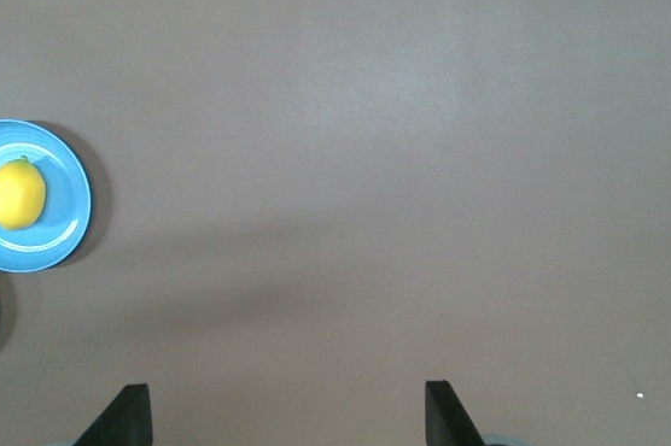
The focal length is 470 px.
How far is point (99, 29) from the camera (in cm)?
58.9
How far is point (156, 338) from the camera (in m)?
0.65
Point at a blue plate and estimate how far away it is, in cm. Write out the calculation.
Pixel: (34, 247)
Endpoints: (13, 119), (13, 271)
Span in the image = 271 - 119 = 152 px
Real span ≈ 20.0 cm
Distance from the camera = focal length * real span / span in the image = 470 * 20.0 / 152 = 61.8 cm
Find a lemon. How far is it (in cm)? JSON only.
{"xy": [16, 189], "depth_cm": 56.1}
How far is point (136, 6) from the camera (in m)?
0.58
